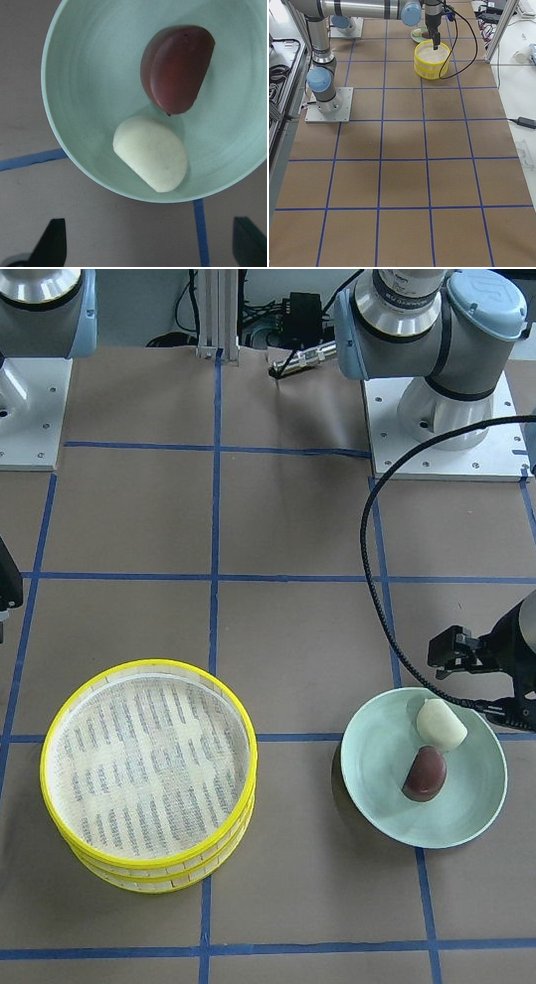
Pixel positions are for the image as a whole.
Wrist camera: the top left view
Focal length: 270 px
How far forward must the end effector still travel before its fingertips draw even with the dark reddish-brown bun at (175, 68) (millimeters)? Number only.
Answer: 31
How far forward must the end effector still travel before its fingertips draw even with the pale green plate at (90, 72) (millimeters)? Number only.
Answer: 63
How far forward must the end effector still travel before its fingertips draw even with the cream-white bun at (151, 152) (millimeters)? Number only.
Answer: 44
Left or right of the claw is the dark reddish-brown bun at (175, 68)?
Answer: right
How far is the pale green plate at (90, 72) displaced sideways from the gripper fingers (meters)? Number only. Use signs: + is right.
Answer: -0.041
